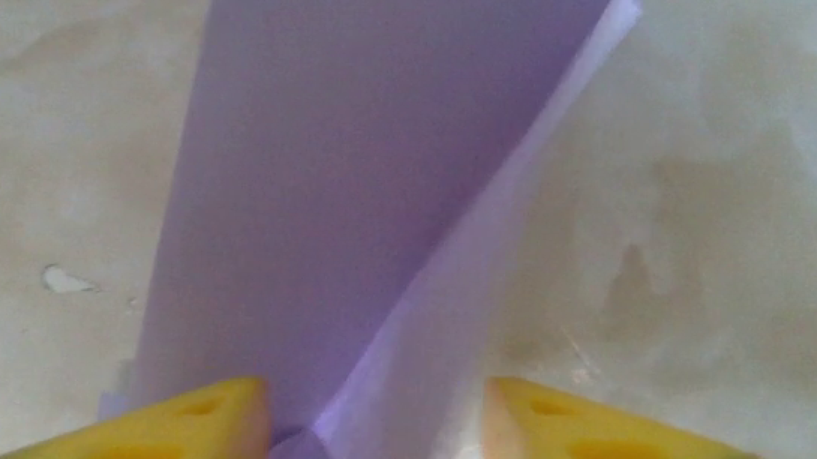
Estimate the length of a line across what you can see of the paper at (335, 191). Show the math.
Physical span ≈ 6.9 cm
Endpoints: (178, 156), (518, 233)
Span in pixels = √((518 − 178)² + (233 − 156)²) = 349 px
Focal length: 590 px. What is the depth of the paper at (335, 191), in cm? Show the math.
Depth = focal length × physical span ÷ span in pixels = 590 × 6.9 ÷ 349 = 11.7 cm
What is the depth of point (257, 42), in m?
0.115
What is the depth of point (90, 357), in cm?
12.0
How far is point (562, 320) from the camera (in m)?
0.119
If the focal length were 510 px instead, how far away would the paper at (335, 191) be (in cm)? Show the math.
Depth = focal length × physical span ÷ span in pixels = 510 × 6.9 ÷ 349 = 10.1 cm
